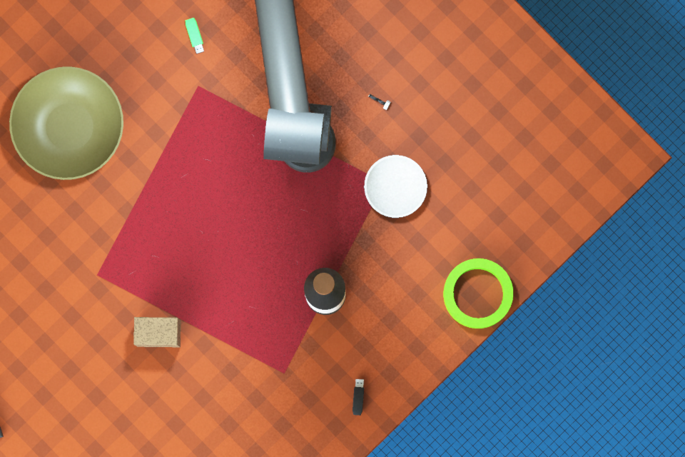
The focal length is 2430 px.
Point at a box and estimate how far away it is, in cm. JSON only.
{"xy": [157, 332], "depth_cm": 358.8}
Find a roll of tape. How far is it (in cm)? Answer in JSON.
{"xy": [494, 271], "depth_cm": 363.6}
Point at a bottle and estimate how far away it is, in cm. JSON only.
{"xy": [325, 290], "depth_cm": 342.6}
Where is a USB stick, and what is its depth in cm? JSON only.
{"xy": [194, 35], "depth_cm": 369.0}
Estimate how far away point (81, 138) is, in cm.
368.0
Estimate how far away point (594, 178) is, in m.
3.67
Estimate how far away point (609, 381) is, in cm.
437.6
